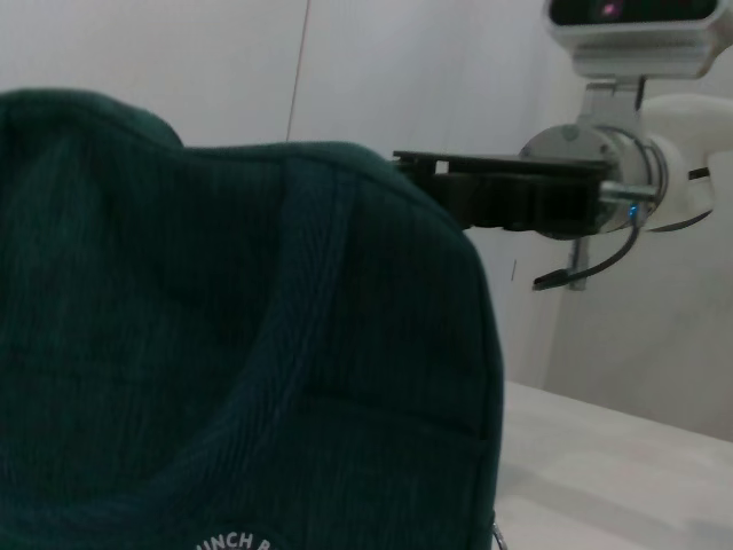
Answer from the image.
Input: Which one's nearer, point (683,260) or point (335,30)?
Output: point (335,30)
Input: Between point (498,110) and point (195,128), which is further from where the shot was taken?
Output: point (498,110)
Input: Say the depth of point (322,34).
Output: 72.0 cm
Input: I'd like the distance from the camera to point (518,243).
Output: 132.3 cm
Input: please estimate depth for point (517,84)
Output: 116.7 cm
